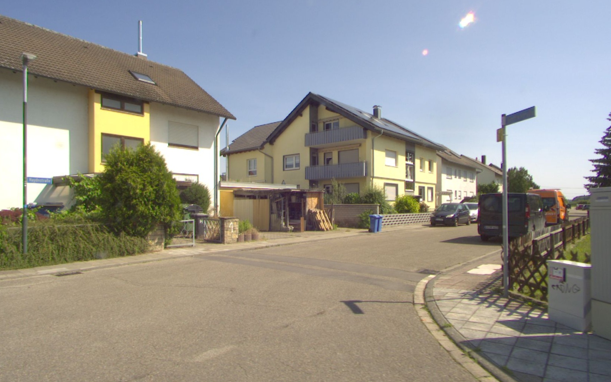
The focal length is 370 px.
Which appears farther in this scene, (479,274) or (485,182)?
(485,182)

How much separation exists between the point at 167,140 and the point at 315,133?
14585mm

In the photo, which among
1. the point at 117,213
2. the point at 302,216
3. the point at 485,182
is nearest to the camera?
the point at 117,213

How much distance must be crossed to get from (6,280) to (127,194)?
159 inches

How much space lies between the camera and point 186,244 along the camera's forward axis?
1320 cm

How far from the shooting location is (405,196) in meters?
29.5

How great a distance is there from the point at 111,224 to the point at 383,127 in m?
22.1

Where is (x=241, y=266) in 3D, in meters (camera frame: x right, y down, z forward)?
(-1.62, 1.84, 9.25)

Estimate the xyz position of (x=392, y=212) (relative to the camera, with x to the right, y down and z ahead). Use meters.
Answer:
(6.16, 1.46, 26.42)

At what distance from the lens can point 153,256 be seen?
11.0 metres

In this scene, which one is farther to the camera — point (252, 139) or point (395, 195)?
point (252, 139)

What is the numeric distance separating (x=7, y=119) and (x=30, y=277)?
10.1 meters

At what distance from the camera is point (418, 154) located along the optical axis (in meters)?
35.6

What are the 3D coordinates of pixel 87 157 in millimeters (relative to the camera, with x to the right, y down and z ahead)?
(-10222, -1505, 16818)

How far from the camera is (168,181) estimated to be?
38.4ft

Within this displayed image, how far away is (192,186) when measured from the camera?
19589 mm

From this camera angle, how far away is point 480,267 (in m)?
9.22

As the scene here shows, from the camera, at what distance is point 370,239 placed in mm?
16499

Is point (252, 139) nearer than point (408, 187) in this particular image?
No

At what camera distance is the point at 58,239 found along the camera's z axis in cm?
979

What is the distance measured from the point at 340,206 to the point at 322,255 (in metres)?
14.3

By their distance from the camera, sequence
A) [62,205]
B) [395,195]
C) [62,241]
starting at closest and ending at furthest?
[62,241], [62,205], [395,195]

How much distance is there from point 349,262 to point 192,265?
4.14 metres
